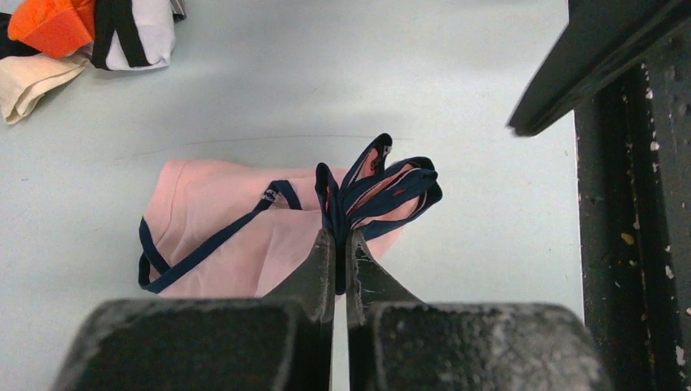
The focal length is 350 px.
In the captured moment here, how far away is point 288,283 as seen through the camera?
0.299 ft

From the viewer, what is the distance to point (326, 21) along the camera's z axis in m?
0.297

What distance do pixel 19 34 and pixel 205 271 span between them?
12.43 inches

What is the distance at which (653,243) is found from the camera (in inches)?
6.85

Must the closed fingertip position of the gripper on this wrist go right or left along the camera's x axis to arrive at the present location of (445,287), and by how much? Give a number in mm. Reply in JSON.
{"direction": "right", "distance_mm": 55}

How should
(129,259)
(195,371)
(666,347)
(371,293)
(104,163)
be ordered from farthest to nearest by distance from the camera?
(104,163)
(129,259)
(666,347)
(371,293)
(195,371)

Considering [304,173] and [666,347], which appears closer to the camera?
[666,347]

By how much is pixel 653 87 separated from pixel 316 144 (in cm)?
20.5

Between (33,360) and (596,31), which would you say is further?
(33,360)

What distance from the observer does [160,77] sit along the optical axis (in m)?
0.336

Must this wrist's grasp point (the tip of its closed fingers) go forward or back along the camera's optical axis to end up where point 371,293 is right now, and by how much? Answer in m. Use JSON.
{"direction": "back", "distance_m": 0.067}

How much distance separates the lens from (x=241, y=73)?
0.303 meters

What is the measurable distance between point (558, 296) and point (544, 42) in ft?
0.536

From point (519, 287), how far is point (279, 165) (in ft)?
0.563

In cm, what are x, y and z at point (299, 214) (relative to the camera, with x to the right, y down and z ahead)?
(-3.0, 1.2, 21.9)

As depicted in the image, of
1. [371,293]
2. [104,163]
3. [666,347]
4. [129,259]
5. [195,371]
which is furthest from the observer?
[104,163]

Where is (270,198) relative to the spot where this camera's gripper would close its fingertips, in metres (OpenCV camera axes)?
(-0.048, -0.017, 0.079)

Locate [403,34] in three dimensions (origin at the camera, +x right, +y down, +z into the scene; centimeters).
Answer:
(4.3, -12.3, 26.7)

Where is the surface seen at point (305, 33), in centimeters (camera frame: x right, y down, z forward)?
(-3.7, -13.9, 29.9)

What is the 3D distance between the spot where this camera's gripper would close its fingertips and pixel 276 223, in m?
0.083

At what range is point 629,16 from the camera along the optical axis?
2.93 inches

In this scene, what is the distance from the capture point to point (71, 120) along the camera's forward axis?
35.3 cm

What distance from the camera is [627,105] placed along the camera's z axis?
202 millimetres

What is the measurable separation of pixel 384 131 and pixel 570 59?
154 mm

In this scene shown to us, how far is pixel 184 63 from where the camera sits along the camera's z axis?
1.091 feet

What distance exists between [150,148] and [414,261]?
0.245m

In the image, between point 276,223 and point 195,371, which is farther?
point 276,223
